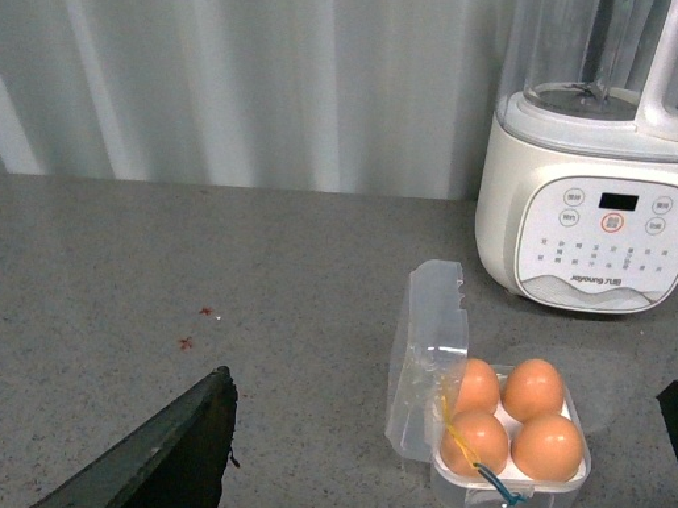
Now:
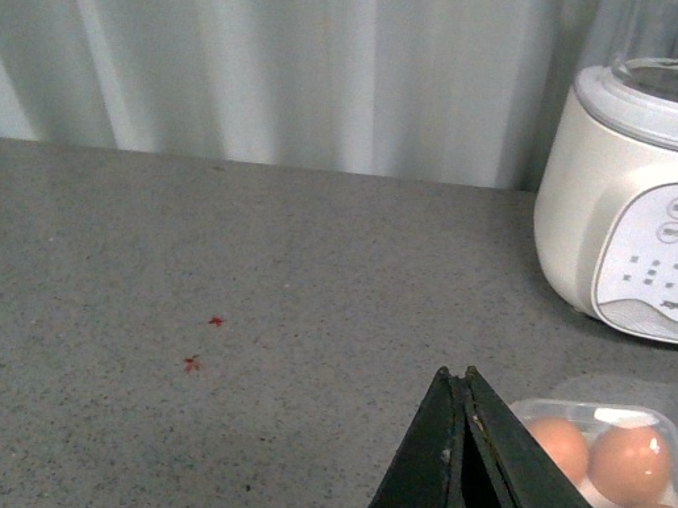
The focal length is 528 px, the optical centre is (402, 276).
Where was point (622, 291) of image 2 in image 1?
[538, 269]
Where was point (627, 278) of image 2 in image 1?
[541, 258]
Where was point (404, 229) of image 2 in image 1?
[367, 235]
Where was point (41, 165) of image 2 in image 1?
[47, 194]
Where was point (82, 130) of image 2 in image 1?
[82, 163]
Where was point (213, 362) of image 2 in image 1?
[204, 342]
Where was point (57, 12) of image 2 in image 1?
[61, 62]
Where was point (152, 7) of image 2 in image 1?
[143, 55]
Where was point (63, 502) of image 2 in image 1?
[87, 443]
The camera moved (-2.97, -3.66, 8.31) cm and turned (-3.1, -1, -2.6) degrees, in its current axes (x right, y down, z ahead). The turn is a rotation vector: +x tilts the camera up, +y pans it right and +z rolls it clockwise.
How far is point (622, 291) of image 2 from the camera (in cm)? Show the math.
Same point in image 1: (538, 269)
Lens distortion: small
Without the rotation = (538, 269) rotated by (3.1, 1, 2.6) degrees = (549, 247)
Parallax in x = 549 - 622 = -73 px
Pixels from centre = 549 - 402 = 147 px
Depth = (focal length * move right - pixels from centre * move ahead) / parallax = (528 * (-2.97) - 147 * 8.31) / (-73) = (-1568.16 - 1221.57) / (-73) = -2789.73 / (-73) = 38.2 cm
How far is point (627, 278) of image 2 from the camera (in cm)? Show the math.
Same point in image 1: (541, 258)
Lens distortion: small
Without the rotation = (541, 258) rotated by (3.1, 1, 2.6) degrees = (553, 236)
Parallax in x = 553 - 627 = -74 px
Pixels from centre = 553 - 402 = 151 px
Depth = (focal length * move right - pixels from centre * move ahead) / parallax = (528 * (-2.97) - 151 * 8.31) / (-74) = (-1568.16 - 1254.81) / (-74) = -2822.97 / (-74) = 38.1 cm
